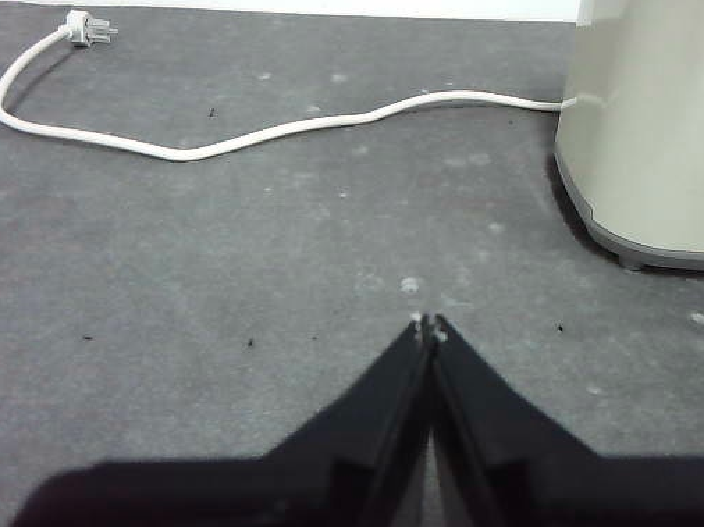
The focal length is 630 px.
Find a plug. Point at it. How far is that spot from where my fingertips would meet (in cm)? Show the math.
Where the fingertips would meet: at (429, 336), depth ≈ 13.3 cm
Plug: at (86, 31), depth ≈ 58.8 cm
Ahead = object depth - fingertip depth = 58.8 - 13.3 = 45.5 cm
Right of the fingertips ≈ -31.7 cm
Down from the fingertips ≈ -19.2 cm
Total distance = √(ahead² + right² + down²) = √(45.5² + (-31.7)² + (-19.2)²) = 58.7 cm
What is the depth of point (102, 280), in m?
0.321
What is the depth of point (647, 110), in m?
0.297
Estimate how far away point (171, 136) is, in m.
0.453
